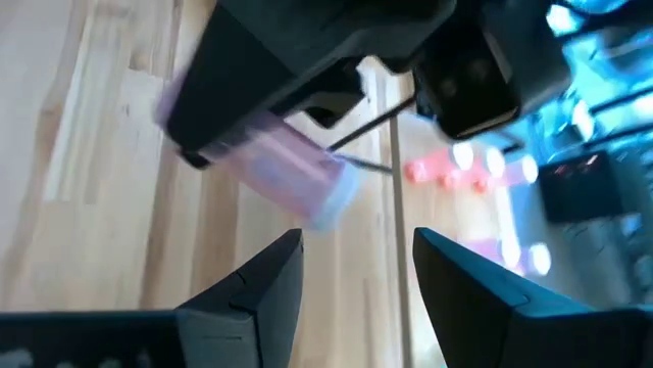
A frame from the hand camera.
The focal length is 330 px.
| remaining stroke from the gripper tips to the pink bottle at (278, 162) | 0.015 meters |
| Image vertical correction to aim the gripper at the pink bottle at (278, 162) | Up |
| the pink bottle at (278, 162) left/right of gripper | Left |
